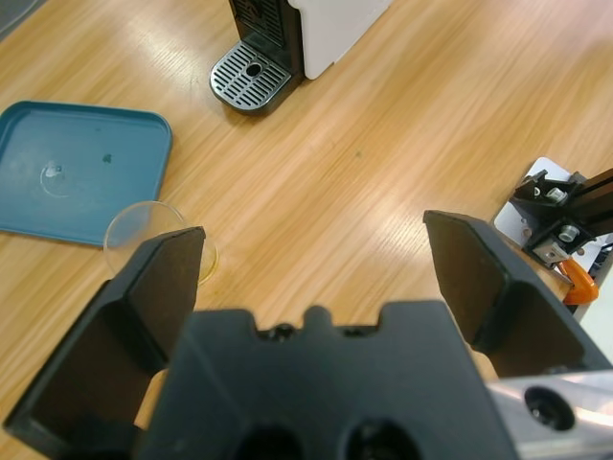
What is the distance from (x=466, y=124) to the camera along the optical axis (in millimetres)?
347

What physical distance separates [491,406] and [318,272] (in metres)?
0.27

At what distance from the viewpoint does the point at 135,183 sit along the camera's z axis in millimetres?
337

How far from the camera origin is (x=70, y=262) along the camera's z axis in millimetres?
321

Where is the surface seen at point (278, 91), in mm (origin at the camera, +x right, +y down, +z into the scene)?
(-41, -185, 335)

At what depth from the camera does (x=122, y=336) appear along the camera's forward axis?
75 millimetres

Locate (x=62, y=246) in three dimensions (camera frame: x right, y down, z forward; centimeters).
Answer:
(-28.9, -0.2, 32.5)

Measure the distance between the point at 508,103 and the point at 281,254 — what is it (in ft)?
1.11

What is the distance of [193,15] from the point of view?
0.39 meters

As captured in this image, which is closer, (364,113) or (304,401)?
(304,401)

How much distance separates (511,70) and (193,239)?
0.45m

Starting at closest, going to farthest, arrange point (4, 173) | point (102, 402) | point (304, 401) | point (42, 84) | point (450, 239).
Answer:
point (304, 401) → point (102, 402) → point (450, 239) → point (4, 173) → point (42, 84)

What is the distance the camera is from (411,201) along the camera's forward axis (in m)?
0.33

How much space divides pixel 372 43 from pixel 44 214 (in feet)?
1.51

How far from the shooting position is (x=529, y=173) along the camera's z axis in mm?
323

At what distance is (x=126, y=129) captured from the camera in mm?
351

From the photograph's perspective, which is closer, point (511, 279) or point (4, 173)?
point (511, 279)

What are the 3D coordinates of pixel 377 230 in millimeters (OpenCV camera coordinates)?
(74, -21, 323)

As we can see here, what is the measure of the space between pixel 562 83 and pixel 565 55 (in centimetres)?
4.9

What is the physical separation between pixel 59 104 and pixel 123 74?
0.09 m

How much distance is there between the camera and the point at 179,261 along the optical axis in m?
0.10

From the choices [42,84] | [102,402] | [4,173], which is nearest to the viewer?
[102,402]

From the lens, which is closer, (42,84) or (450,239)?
(450,239)
